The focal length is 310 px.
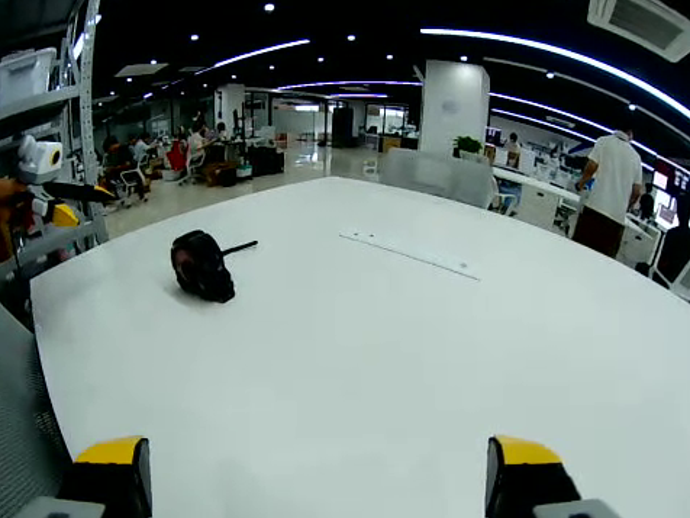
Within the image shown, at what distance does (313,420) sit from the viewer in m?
0.236

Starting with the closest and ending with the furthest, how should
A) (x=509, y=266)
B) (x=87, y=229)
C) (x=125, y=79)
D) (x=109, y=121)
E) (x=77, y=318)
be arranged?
(x=77, y=318), (x=509, y=266), (x=87, y=229), (x=125, y=79), (x=109, y=121)

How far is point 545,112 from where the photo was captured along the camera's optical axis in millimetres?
4930

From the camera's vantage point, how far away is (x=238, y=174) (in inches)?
183.71

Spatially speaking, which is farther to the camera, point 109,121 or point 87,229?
point 109,121

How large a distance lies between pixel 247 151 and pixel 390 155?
4.298 m

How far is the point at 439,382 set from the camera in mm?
286

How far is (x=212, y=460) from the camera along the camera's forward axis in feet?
0.607

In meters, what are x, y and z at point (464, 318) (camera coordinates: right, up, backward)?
(0.166, -0.077, -0.394)

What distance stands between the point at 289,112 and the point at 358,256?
625.7cm

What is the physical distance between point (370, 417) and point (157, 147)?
20.573ft

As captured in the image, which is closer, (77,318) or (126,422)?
(126,422)

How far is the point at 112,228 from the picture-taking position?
2.842 metres

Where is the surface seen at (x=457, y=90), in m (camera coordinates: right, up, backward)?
(2.110, 3.170, -4.820)

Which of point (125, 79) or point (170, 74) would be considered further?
point (170, 74)

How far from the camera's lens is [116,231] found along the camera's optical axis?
2735 millimetres

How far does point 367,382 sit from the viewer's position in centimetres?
28.3

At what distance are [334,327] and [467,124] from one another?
5738mm

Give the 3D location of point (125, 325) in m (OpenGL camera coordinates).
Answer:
(-0.290, -0.080, -0.323)

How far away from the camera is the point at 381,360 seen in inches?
12.27

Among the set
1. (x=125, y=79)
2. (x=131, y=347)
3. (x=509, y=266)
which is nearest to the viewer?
(x=131, y=347)

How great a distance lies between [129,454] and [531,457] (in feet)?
0.473

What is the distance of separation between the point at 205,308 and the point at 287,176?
4.809 metres
